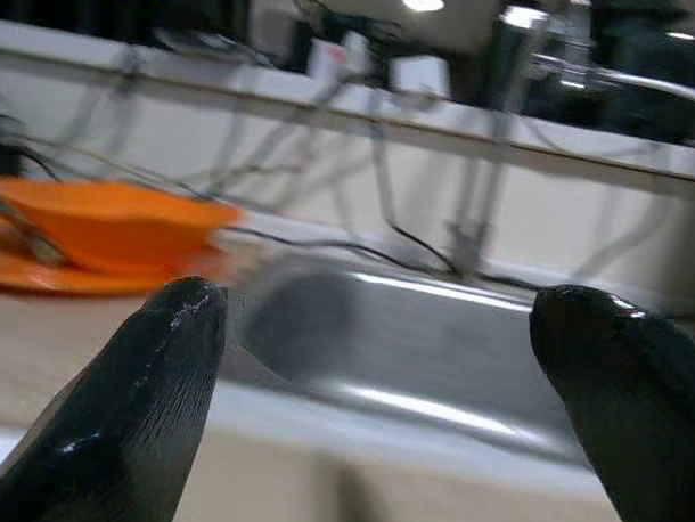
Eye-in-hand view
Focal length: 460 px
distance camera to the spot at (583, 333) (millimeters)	83
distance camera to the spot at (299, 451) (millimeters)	182
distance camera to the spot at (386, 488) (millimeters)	168
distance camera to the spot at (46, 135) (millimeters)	696
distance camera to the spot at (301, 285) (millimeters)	544
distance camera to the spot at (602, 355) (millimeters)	78
